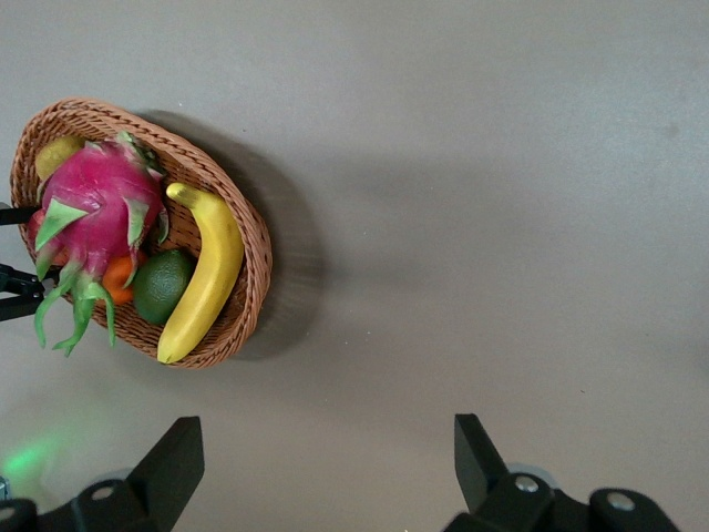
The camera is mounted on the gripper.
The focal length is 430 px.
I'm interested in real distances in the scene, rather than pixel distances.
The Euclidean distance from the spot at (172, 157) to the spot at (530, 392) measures 44.0 centimetres.
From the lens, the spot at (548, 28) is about 33.0 centimetres away.
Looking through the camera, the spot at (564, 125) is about 34.2 centimetres away.
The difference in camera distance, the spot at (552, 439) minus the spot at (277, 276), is -6.3 centimetres.
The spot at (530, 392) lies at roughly 40.5 centimetres from the camera.
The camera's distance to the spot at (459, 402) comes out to 43.4 centimetres.
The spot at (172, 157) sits 46.3 centimetres from the camera.
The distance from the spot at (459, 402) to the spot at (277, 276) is 23.3 centimetres.
